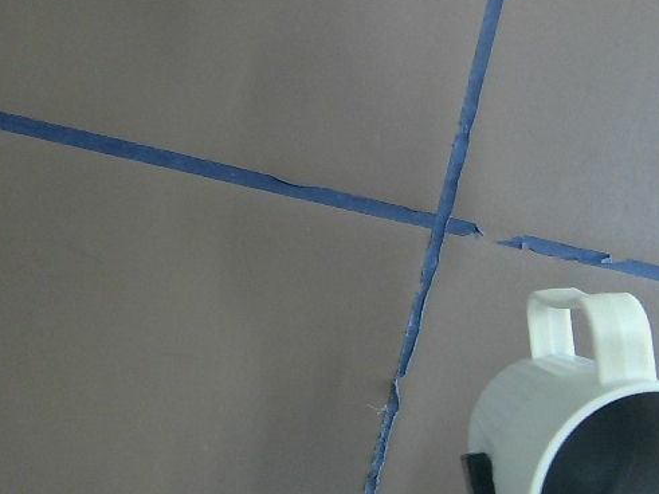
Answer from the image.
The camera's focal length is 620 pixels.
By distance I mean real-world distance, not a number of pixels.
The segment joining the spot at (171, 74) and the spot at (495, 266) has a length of two hundred thirty-five millimetres.
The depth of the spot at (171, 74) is three hundred fifty-six millimetres.
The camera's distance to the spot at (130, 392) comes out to three hundred eighty millimetres.
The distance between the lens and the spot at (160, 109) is three hundred fifty-eight millimetres.
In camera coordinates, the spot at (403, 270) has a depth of three hundred ninety-nine millimetres.
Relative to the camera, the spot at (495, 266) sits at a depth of four hundred ten millimetres.
